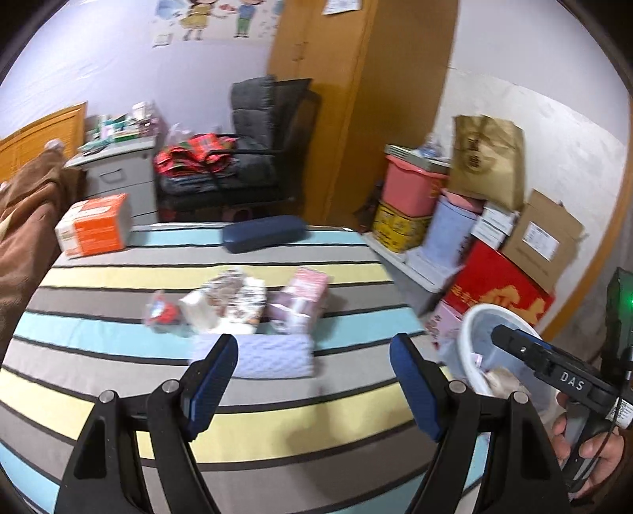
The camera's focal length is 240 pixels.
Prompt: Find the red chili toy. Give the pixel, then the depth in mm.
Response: I can't see the red chili toy here.

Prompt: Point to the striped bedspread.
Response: (x=118, y=276)

